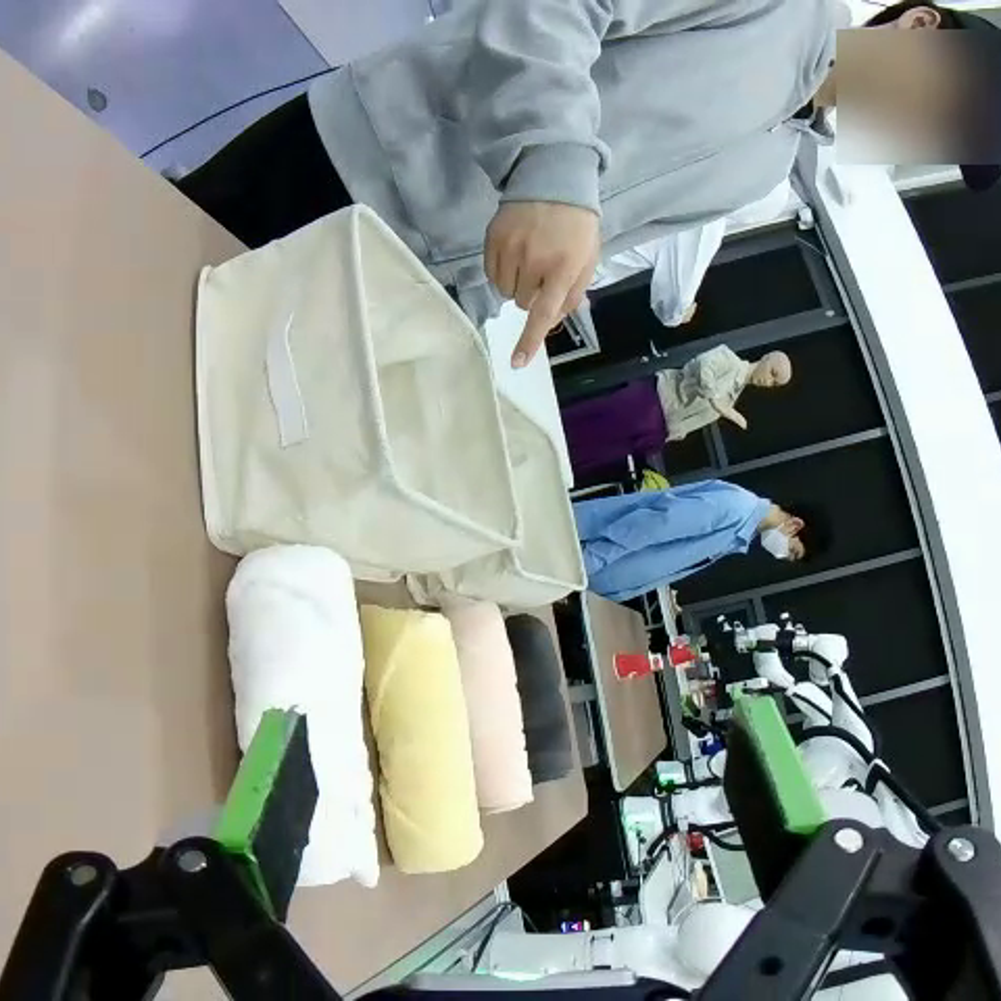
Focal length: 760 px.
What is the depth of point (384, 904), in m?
0.541
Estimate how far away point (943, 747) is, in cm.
371.1
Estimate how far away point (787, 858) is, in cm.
10.2
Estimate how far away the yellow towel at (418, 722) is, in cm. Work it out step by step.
True span ≈ 20.9 cm
Endpoints: (404, 612), (439, 871)
Span in pixels = √((439 − 404)² + (871 − 612)²) = 261 px
Distance from the camera = focal length × true span / span in pixels = 760 × 20.9 / 261 = 60.9 cm
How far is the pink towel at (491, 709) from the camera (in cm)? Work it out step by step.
True span ≈ 21.0 cm
Endpoints: (472, 604), (510, 809)
Span in pixels = √((510 − 472)² + (809 − 604)²) = 208 px
Distance from the camera = focal length × true span / span in pixels = 760 × 21.0 / 208 = 76.7 cm
